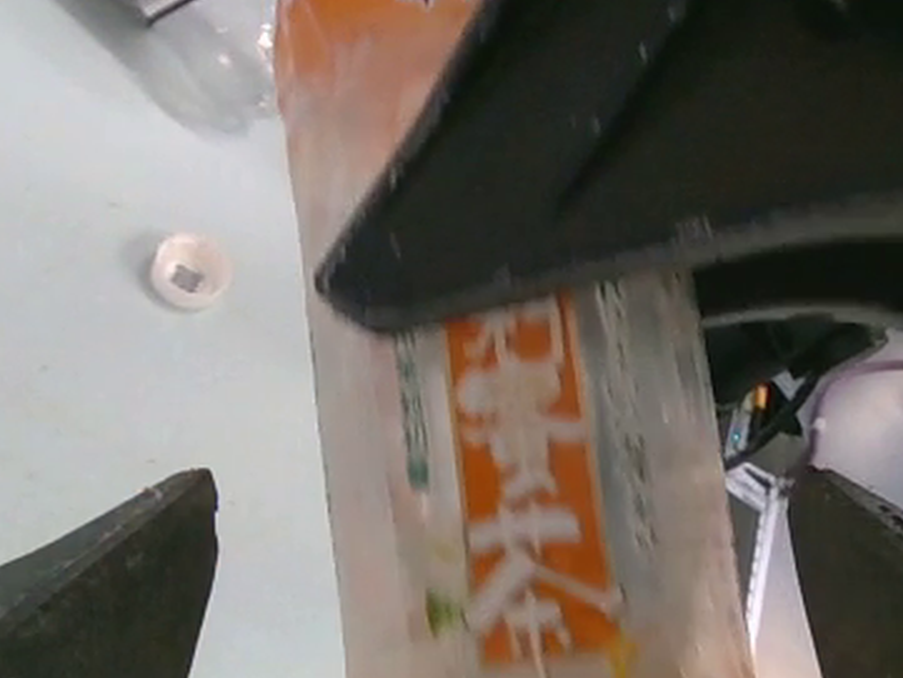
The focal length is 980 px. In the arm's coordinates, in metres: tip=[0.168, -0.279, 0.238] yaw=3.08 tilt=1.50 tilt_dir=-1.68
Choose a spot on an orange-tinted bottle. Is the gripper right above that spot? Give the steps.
Orange-tinted bottle: at (531, 514)
Spot straight below the gripper: (501, 486)
Gap right in the image ≈ -0.001 m
Gap up in the image ≈ -0.010 m
Image right, in the arm's axes = (cos(yaw), sin(yaw)) = (cos(3.08), sin(3.08)) = (-0.998, 0.062)
Image up, in the arm's axes = (-sin(yaw), cos(yaw)) = (-0.062, -0.998)
Move = gap right × image right + gap up × image up = -0.001 × (-0.998, 0.062) + (-0.010) × (-0.062, -0.998) = (0.002, 0.010) m
Goal = tip + move = (0.168, -0.279) + (0.002, 0.010) = (0.170, -0.269) m
Distance to move = √(0.002² + 0.010²) = 0.010 m
Lined up (within 0.02 m)? 0.010 < 0.02, so yes
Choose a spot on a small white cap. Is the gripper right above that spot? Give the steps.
Small white cap: at (186, 268)
Spot straight below the gripper: (501, 486)
Gap right in the image ≈ -0.013 m
Gap up in the image ≈ 0.198 m
Image right, in the arm's axes = (cos(yaw), sin(yaw)) = (cos(3.08), sin(3.08)) = (-0.998, 0.062)
Image up, in the arm's axes = (-sin(yaw), cos(yaw)) = (-0.062, -0.998)
Move = gap right × image right + gap up × image up = -0.013 × (-0.998, 0.062) + 0.198 × (-0.062, -0.998) = (0.001, -0.198) m
Goal = tip + move = (0.168, -0.279) + (0.001, -0.198) = (0.169, -0.477) m
Distance to move = √(0.001² + (-0.198)²) = 0.198 m
Lined up (within 0.02 m)? 0.198 ≥ 0.02, so no
